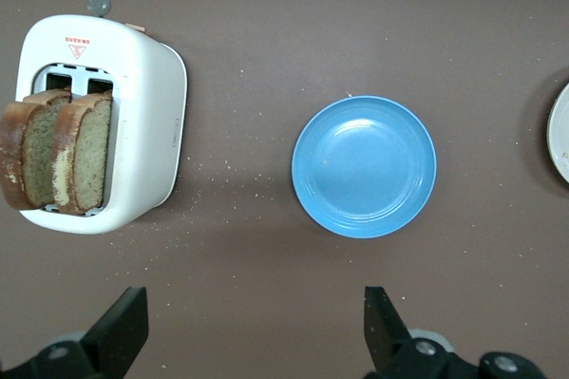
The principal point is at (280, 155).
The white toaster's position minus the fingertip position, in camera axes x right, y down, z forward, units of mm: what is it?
(-126, -106, 218)
